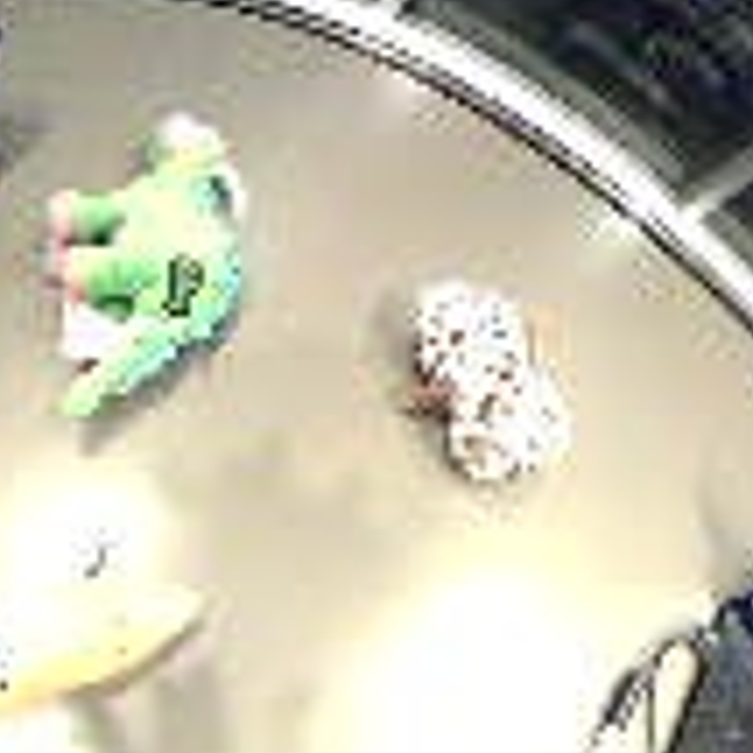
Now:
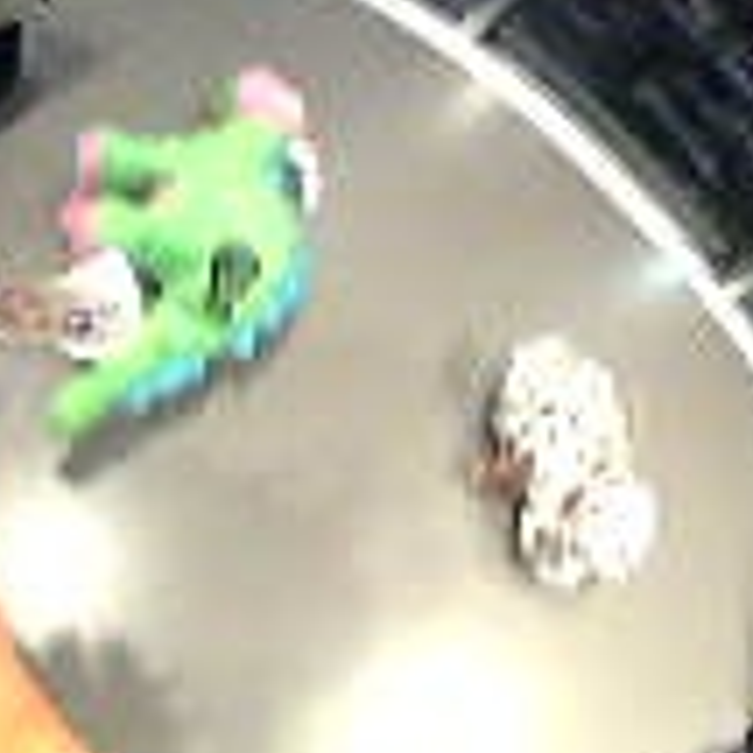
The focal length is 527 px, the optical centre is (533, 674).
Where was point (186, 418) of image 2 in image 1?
[168, 392]
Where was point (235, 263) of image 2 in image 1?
[185, 273]
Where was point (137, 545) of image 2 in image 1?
[140, 496]
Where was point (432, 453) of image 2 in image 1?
[371, 389]
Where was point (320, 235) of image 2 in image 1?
[251, 234]
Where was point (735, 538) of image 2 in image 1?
[686, 434]
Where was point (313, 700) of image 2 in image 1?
[289, 593]
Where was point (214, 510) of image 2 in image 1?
[196, 458]
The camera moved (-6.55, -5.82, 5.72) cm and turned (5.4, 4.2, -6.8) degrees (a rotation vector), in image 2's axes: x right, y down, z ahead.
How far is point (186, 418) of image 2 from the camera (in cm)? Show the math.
In image 1: (168, 392)
Lens distortion: too large to triangulate
Estimated depth ≈ 22.9 cm
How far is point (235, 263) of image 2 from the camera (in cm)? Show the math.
In image 1: (185, 273)
Lens distortion: too large to triangulate
Estimated depth ≈ 19.3 cm
